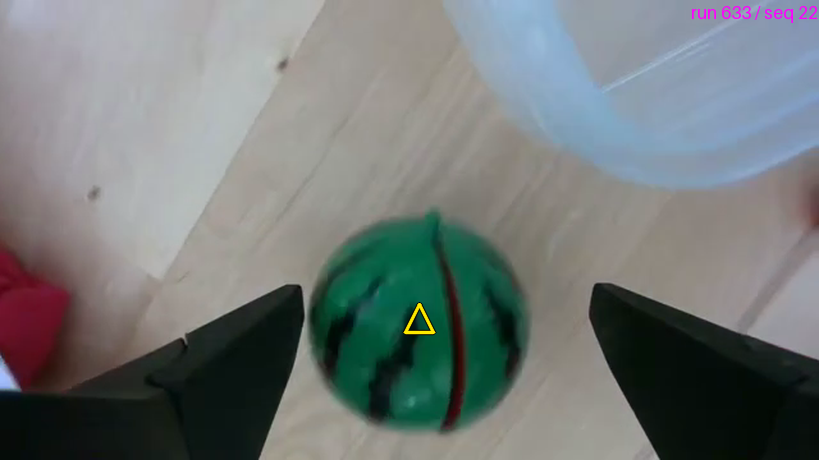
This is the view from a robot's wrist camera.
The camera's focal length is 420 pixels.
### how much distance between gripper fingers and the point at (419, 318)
The gap from the gripper tips to the point at (419, 318) is around 0.4 in.

